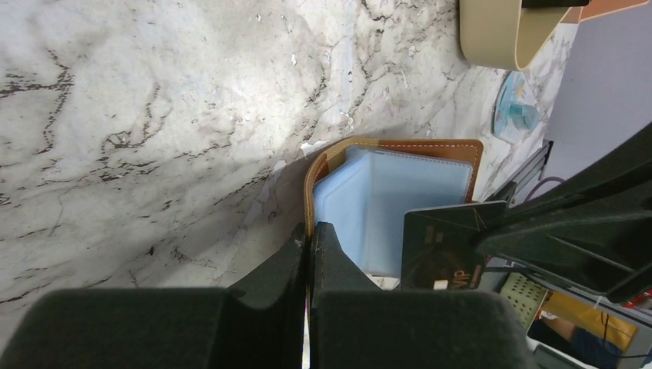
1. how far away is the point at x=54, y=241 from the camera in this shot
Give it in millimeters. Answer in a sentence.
From where the picture was taken, the point at x=54, y=241 is about 101 millimeters away.
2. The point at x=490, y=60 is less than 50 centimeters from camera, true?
yes
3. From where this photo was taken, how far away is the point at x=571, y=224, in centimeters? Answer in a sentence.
Looking through the camera, the point at x=571, y=224 is about 16.9 centimeters away.
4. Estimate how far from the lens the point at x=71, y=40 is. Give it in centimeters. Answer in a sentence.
The depth of the point at x=71, y=40 is 8.9 centimeters.
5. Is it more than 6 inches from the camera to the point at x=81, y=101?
no
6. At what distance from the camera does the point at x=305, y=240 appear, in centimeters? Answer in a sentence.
From the viewpoint of this photo, the point at x=305, y=240 is 12.3 centimeters away.
